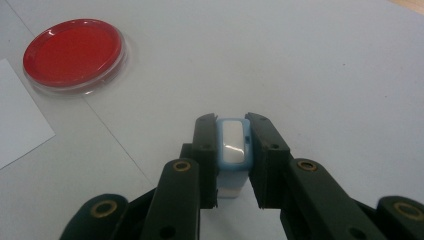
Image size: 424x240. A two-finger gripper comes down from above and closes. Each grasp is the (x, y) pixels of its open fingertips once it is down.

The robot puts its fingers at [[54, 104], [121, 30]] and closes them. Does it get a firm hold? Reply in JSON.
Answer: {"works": true}

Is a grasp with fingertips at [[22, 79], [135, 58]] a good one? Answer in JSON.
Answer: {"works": true}

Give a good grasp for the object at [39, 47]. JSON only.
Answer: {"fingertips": [[26, 86], [127, 37]]}

